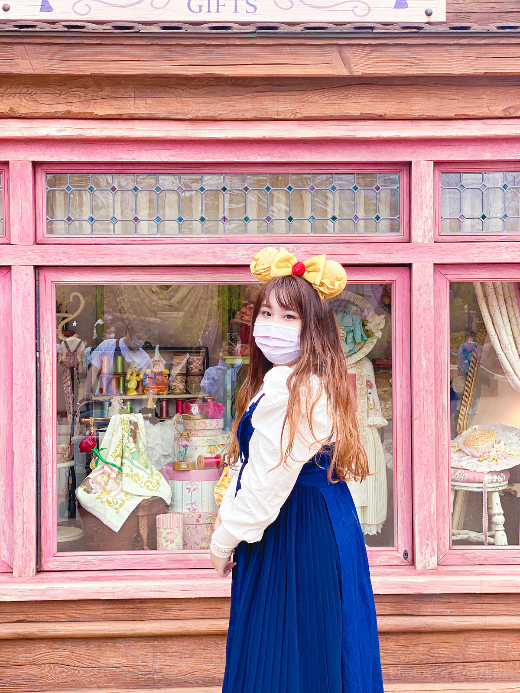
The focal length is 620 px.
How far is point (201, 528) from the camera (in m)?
3.463
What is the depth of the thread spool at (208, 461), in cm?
355.5
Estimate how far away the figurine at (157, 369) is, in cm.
354.7
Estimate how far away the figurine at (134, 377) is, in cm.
353.1
